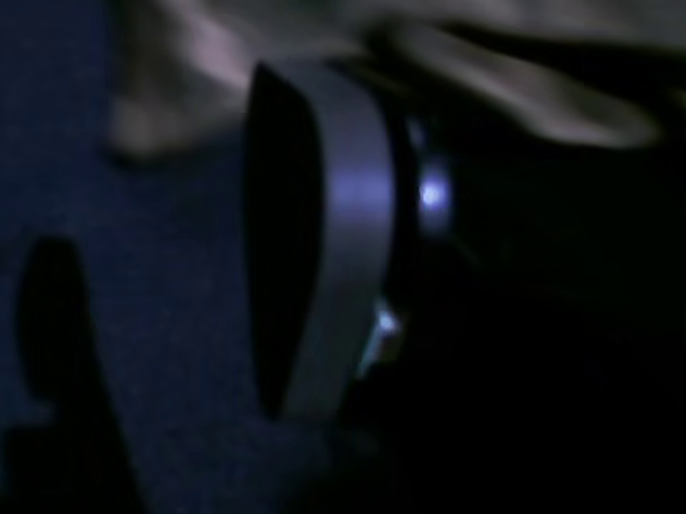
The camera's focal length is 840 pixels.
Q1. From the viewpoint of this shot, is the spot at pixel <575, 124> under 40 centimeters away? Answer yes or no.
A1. yes

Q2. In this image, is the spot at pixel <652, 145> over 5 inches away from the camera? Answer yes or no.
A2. yes

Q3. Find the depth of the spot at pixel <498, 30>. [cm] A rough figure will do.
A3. 26 centimeters

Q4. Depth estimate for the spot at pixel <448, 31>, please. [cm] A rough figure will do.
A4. 26 centimeters

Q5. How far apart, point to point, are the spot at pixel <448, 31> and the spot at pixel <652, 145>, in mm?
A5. 66 millimeters

